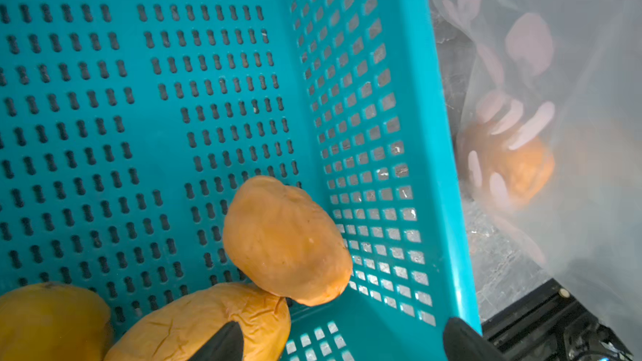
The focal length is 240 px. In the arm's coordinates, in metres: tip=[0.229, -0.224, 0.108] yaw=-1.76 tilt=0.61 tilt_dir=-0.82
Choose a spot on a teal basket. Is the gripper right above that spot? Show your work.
Teal basket: pixel (172, 87)
Where the gripper would land: (315, 299)
Gap right in the picture ≈ -0.078 m
Gap up in the picture ≈ 0.119 m
Picture right, in the arm's axes = (cos(yaw), sin(yaw)) = (cos(-1.76), sin(-1.76)) = (-0.188, -0.982)
Picture up, in the arm's axes = (-sin(yaw), cos(yaw)) = (0.982, -0.188)
Move = gap right × picture right + gap up × picture up = -0.078 × (-0.188, -0.982) + 0.119 × (0.982, -0.188) = (0.132, 0.054) m
Target = tip + move = (0.229, -0.224) + (0.132, 0.054) = (0.361, -0.170) m
Distance to move = √(0.132² + 0.054²) = 0.143 m
Lined up (within 0.02 m)? 0.143 ≥ 0.02, so no
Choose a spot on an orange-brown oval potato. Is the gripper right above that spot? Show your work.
Orange-brown oval potato: pixel (281, 237)
Where the gripper would land: (315, 299)
Gap right in the picture ≈ -0.017 m
Gap up in the picture ≈ 0.031 m
Picture right, in the arm's axes = (cos(yaw), sin(yaw)) = (cos(-1.76), sin(-1.76)) = (-0.188, -0.982)
Picture up, in the arm's axes = (-sin(yaw), cos(yaw)) = (0.982, -0.188)
Move = gap right × picture right + gap up × picture up = -0.017 × (-0.188, -0.982) + 0.031 × (0.982, -0.188) = (0.034, 0.011) m
Target = tip + move = (0.229, -0.224) + (0.034, 0.011) = (0.263, -0.213) m
Distance to move = √(0.034² + 0.011²) = 0.036 m
Lined up (within 0.02 m)? 0.036 ≥ 0.02, so no
